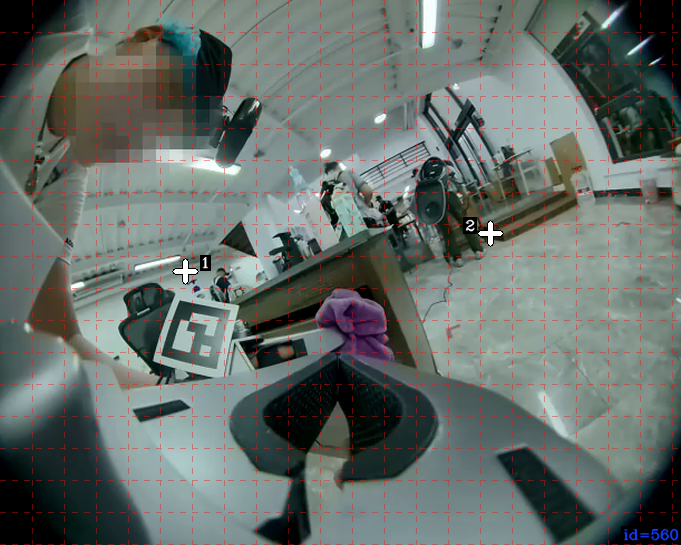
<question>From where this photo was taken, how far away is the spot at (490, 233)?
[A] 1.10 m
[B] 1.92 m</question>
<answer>B</answer>
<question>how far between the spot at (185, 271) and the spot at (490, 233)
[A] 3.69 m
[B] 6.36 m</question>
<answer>B</answer>
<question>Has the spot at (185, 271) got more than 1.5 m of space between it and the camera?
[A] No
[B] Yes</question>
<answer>B</answer>
